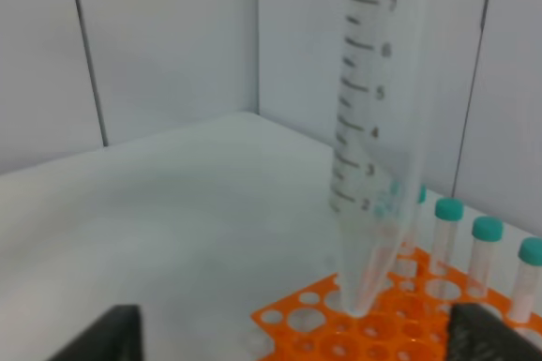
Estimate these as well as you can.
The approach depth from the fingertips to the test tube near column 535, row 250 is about 11.4 inches.
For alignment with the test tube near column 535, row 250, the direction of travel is right.
